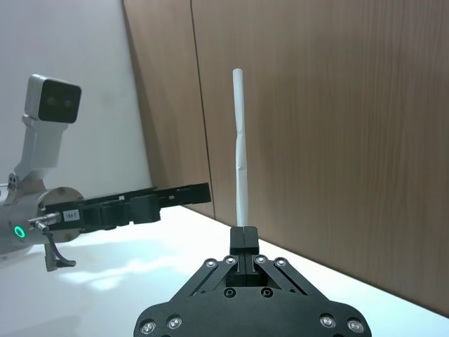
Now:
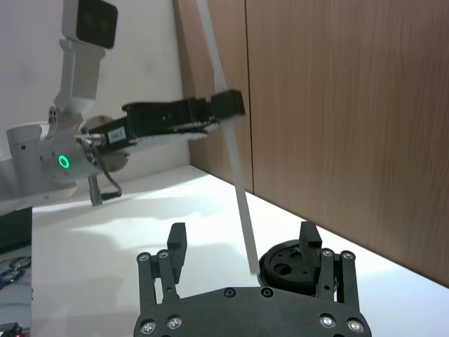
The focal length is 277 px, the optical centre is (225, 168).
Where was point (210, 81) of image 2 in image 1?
[167, 111]
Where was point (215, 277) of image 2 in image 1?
hidden
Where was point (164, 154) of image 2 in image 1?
[126, 185]
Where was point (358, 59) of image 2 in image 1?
[294, 92]
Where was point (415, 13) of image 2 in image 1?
[333, 55]
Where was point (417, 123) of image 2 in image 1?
[346, 146]
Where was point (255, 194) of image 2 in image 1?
[216, 219]
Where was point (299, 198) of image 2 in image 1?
[257, 219]
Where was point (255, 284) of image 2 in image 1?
hidden
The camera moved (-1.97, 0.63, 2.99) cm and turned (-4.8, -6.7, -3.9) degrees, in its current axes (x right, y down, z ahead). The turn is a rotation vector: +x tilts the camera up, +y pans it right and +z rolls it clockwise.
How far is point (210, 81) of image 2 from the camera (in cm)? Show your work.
In image 1: (167, 111)
Lens distortion: small
With the camera's turn undone = (167, 111) rotated by (4.8, 6.7, 3.9) degrees = (204, 85)
Shift in x = 204 - 210 = -6 px, too small to triangulate
Depth ≈ 78.5 cm
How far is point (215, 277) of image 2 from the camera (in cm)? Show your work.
In image 1: hidden, so can't triangulate
Depth ≈ 44.9 cm
